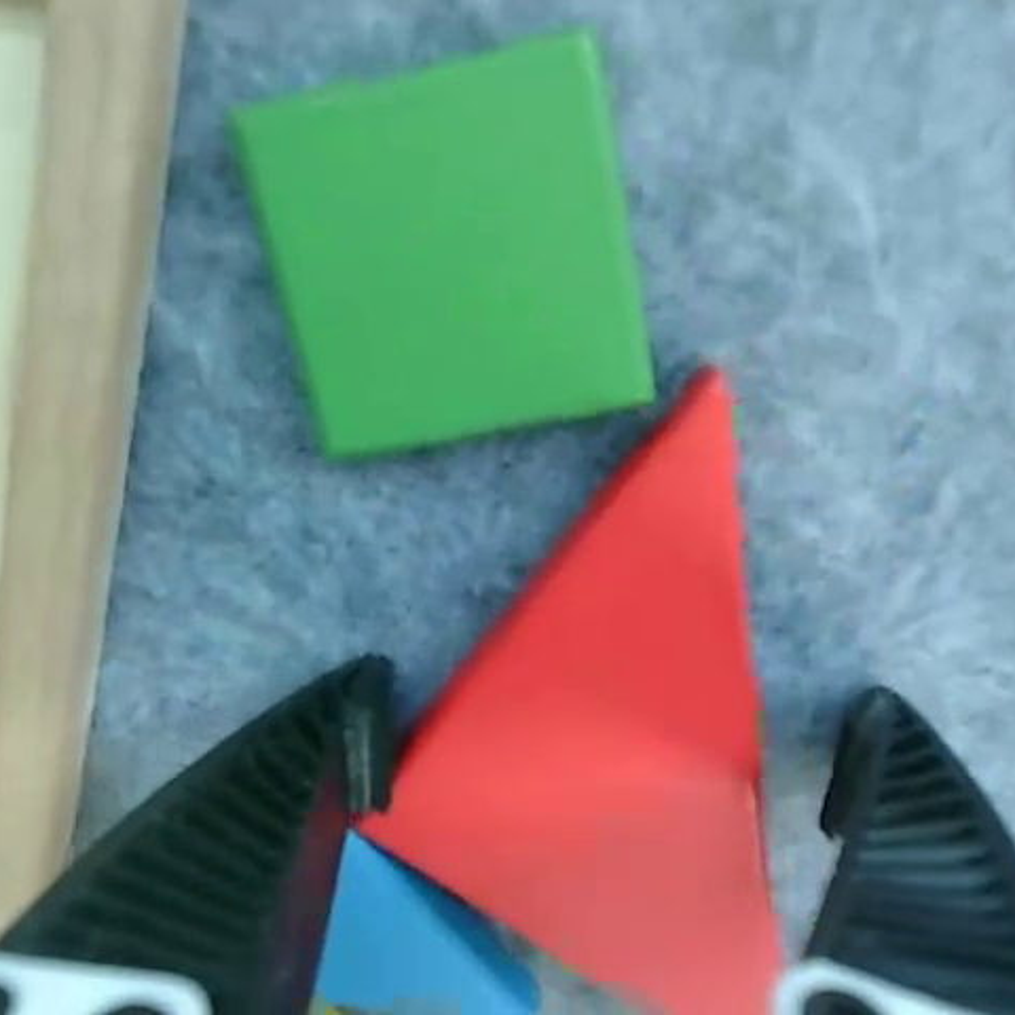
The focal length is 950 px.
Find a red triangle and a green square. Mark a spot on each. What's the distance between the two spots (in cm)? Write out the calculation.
Red triangle: at (576, 787), depth: about 10.9 cm
Green square: at (443, 201), depth: about 9.0 cm
Difference across the image: about 6.3 cm
Depth difference = 10.9 - 9.0 = 1.9 cm
Straight-line distance = sqrt(difference across the image^2 + depth difference^2) = sqrt(6.3^2 + 1.9^2) = 6.6 cm
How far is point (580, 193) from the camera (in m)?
0.089
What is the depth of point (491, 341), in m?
0.094
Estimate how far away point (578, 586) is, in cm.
10.5
